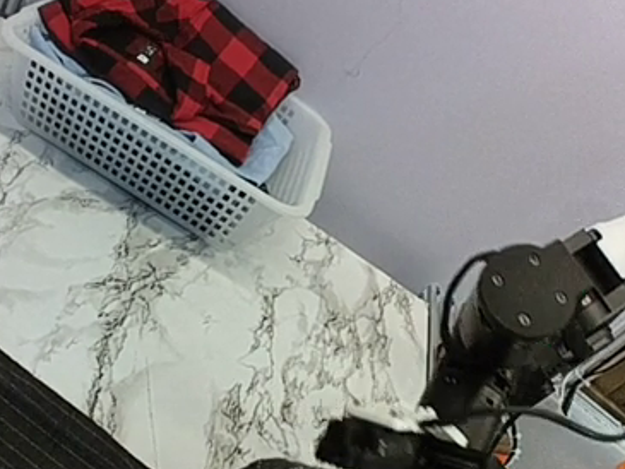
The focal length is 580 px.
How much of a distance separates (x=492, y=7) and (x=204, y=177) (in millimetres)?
390

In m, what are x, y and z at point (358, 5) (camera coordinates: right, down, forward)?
(0.058, -0.270, 0.649)

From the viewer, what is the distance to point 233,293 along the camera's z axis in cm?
56.1

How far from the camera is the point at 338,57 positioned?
0.687m

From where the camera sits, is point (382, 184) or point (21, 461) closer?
point (21, 461)

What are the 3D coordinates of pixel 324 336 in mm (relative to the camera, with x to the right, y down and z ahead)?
(13, 106, 597)

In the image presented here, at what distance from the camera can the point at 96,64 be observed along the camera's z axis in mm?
526

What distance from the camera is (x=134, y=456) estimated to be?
14.92 inches

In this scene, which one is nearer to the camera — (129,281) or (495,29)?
(129,281)

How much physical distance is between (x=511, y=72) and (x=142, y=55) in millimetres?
425

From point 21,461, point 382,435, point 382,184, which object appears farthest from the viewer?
point 382,184

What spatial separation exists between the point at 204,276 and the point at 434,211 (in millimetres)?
350

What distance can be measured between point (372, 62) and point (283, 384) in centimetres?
39.5

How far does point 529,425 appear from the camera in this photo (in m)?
0.730

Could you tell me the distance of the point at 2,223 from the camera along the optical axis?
1.454 ft

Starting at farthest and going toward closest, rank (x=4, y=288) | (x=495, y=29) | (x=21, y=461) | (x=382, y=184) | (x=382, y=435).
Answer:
1. (x=382, y=184)
2. (x=495, y=29)
3. (x=4, y=288)
4. (x=21, y=461)
5. (x=382, y=435)

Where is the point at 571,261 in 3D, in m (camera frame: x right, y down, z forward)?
(0.153, 0.015, 0.319)

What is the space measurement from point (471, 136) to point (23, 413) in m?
0.589

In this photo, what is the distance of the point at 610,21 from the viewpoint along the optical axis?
0.597 meters

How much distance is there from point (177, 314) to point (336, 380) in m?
0.174

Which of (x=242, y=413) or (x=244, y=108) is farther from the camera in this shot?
(x=244, y=108)

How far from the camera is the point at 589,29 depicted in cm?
60.8

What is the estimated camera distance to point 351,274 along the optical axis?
0.711 metres
